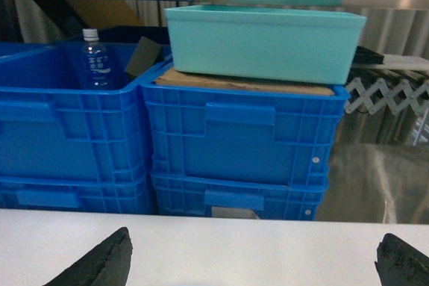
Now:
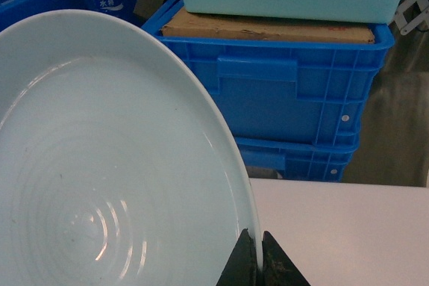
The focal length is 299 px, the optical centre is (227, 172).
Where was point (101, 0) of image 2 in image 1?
[92, 63]
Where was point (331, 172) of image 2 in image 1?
[305, 212]
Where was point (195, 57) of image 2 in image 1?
[186, 103]
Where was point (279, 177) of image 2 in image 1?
[256, 218]
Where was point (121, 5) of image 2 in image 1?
[109, 69]
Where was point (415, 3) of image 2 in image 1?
[354, 89]
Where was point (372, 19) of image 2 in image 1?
[330, 80]
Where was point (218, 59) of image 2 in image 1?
[207, 104]
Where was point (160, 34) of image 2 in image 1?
[154, 83]
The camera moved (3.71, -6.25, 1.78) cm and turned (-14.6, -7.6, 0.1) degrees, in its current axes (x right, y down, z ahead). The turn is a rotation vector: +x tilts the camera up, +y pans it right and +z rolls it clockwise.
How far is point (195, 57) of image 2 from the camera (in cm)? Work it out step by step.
In image 1: (186, 103)
Lens distortion: small
Corrected for the turn = (186, 103) rotated by (14.6, 7.6, -0.1) degrees = (224, 17)
Shift in y = 17 - 57 = -40 px
Pixels from centre = 17 - 172 = -155 px
Depth = (focal length * move down - pixels from centre * move ahead) / shift = (299 * (-6.25) - (-155) * 1.78) / (-40) = (-1868.75 - (-275.9)) / (-40) = -1592.85 / (-40) = 39.8 cm
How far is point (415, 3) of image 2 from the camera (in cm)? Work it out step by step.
In image 1: (354, 89)
Lens distortion: small
Corrected for the turn = (354, 89) rotated by (14.6, 7.6, -0.1) degrees = (423, -12)
Shift in y = -12 - 3 = -15 px
Pixels from centre = -12 - 172 = -184 px
Depth = (focal length * move down - pixels from centre * move ahead) / shift = (299 * (-6.25) - (-184) * 1.78) / (-15) = (-1868.75 - (-327.52)) / (-15) = -1541.23 / (-15) = 102.7 cm
